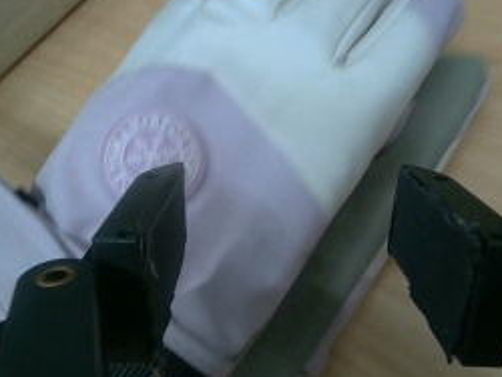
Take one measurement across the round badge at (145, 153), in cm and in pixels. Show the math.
Real size ≈ 2.8 cm
Endpoints: (103, 153), (201, 153)
Apparent size = 201 − 103 = 98 px
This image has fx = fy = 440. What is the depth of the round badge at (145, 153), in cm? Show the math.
Distance from the camera = focal length × real size ÷ apparent size = 440 × 2.8 ÷ 98 = 12.6 cm
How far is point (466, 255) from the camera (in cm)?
7.1
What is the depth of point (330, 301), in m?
0.14
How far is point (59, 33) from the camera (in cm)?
29.5
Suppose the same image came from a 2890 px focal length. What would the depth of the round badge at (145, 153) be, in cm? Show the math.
Distance from the camera = focal length × real size ÷ apparent size = 2890 × 2.8 ÷ 98 = 82.6 cm
